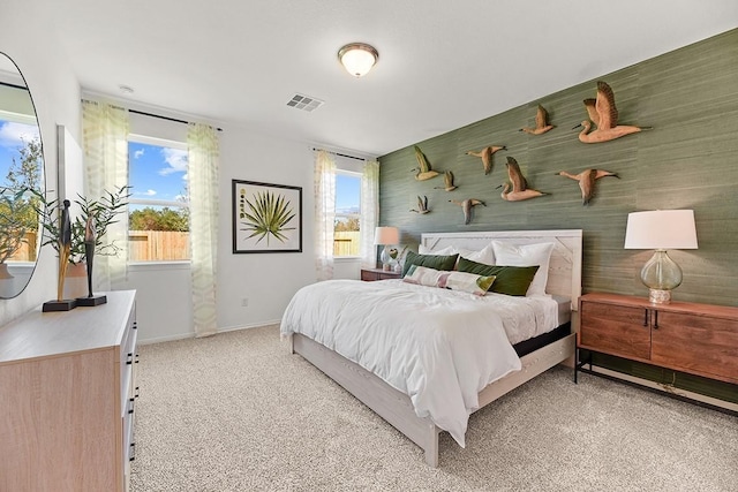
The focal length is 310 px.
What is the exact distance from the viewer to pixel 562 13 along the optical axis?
2.05 metres

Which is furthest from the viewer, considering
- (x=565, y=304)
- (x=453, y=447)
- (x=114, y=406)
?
(x=565, y=304)

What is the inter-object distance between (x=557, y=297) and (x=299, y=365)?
8.28 ft

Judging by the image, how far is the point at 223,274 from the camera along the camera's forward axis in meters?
4.03

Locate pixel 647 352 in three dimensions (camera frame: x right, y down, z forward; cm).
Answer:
(203, 78, 226)

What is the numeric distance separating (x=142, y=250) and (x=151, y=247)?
10 centimetres

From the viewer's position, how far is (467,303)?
2279 millimetres

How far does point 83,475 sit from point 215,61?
2838mm

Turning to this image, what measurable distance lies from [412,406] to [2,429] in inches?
64.9

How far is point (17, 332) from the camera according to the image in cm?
121

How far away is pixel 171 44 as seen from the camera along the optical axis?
238cm

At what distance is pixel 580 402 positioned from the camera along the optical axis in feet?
7.64

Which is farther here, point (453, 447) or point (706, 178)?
point (706, 178)

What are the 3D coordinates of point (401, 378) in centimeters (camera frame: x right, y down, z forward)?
(19, 76, 178)

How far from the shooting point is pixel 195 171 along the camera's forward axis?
3748 mm

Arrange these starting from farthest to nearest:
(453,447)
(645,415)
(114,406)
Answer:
1. (645,415)
2. (453,447)
3. (114,406)

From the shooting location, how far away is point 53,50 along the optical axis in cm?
217

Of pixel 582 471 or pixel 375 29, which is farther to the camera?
pixel 375 29

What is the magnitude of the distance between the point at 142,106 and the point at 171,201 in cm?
106

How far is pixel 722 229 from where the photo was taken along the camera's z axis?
2.26 metres

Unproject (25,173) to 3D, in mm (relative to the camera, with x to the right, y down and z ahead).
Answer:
(-1637, -347, 1476)

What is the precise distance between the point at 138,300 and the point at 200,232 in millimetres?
985

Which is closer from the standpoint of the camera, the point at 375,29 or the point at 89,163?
the point at 375,29
